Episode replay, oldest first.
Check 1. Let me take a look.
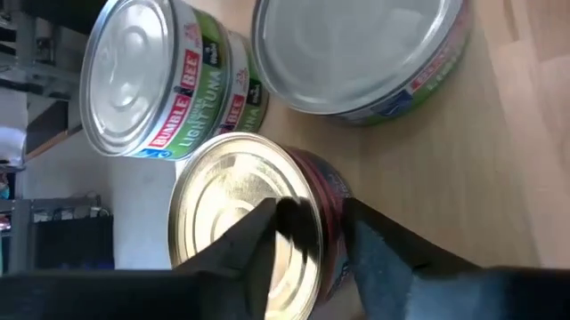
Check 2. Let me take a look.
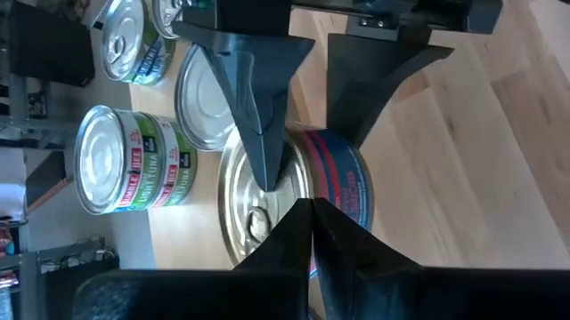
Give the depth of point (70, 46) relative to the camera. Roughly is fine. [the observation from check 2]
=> 265 cm from the camera.
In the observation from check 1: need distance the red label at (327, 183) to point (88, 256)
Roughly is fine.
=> My estimate is 246 cm.
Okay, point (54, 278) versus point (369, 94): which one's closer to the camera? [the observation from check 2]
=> I'd say point (369, 94).
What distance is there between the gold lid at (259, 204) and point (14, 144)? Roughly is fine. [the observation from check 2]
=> ~385 cm
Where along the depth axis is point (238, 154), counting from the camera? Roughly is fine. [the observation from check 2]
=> Roughly 15 cm from the viewpoint.
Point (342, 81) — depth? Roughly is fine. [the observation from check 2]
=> Roughly 15 cm.
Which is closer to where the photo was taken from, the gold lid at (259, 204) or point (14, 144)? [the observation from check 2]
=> That's the gold lid at (259, 204).
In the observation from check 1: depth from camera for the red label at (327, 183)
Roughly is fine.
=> About 11 cm from the camera.
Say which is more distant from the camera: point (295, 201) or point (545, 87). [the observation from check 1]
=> Looks like point (545, 87).
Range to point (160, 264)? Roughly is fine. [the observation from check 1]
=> Close to 185 cm.
